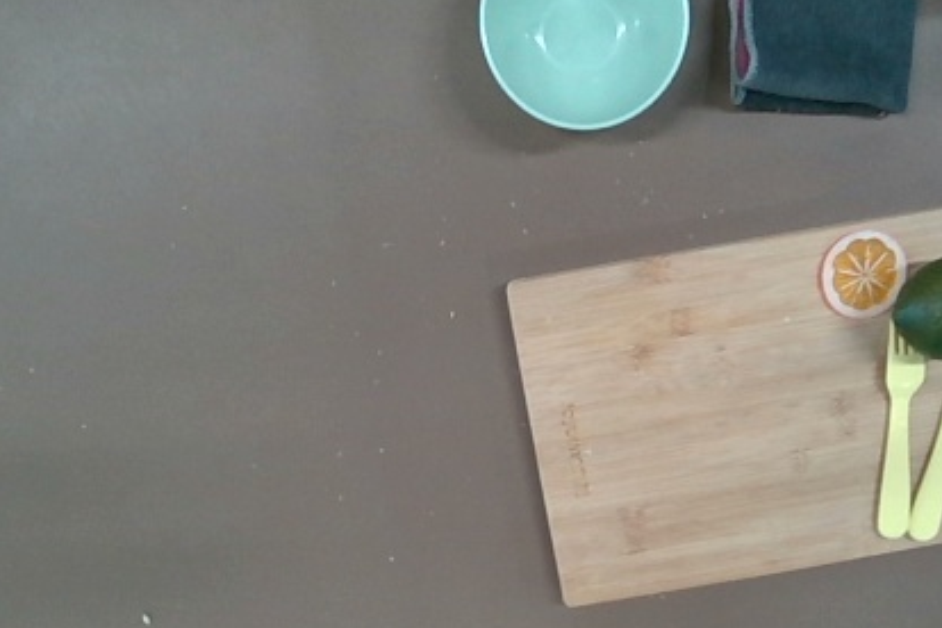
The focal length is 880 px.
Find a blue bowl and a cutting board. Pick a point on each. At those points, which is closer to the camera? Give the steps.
Blue bowl: pixel (585, 5), depth ≈ 53.2 cm
Cutting board: pixel (708, 410), depth ≈ 60.2 cm
Depths: 53.2 < 60.2
Answer: blue bowl
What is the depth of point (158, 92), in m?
0.555
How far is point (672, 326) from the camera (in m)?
0.587
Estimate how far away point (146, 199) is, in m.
0.571
